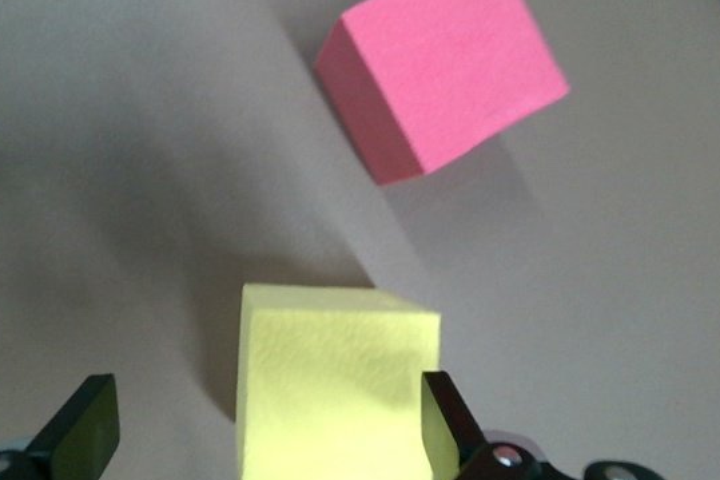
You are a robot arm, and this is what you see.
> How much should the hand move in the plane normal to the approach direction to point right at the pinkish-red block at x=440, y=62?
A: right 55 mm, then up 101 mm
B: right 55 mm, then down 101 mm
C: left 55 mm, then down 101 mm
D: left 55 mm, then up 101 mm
A
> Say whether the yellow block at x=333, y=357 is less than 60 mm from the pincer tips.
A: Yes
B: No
A
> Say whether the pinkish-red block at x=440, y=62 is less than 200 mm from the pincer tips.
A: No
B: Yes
B
